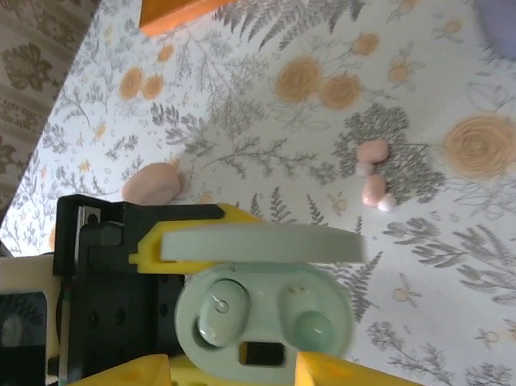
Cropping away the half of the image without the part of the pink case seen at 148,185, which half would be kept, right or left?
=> Left
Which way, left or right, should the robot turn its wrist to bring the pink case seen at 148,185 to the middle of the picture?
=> Left
